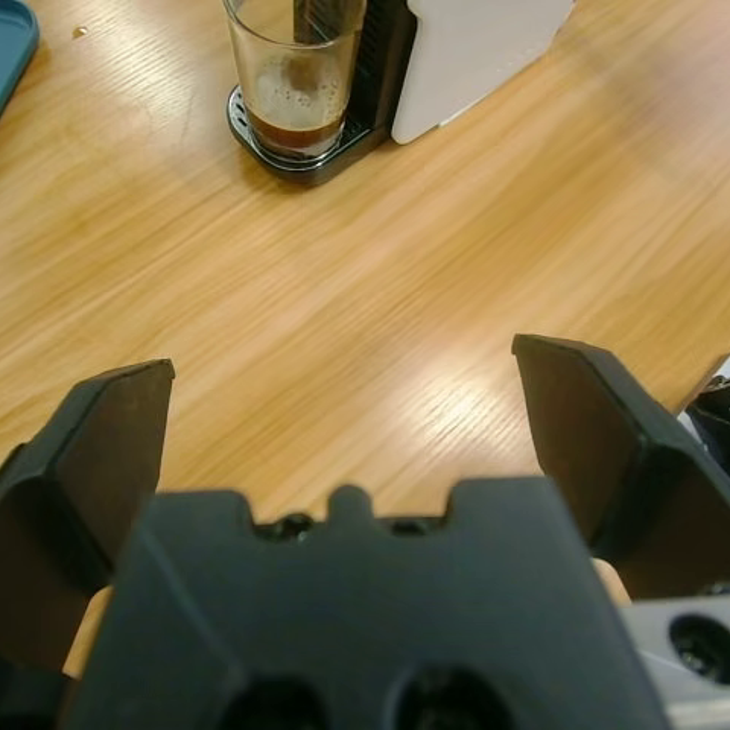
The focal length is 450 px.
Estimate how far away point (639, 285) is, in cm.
33.8
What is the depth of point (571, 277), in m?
0.33
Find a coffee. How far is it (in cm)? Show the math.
Position in the image: (297, 105)
Endpoints: (247, 106), (344, 106)
Apparent size = 344 − 247 = 97 px
Real size ≈ 5.8 cm
Depth = focal length × real size ÷ apparent size = 450 × 5.8 ÷ 97 = 26.9 cm
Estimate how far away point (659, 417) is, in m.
0.08
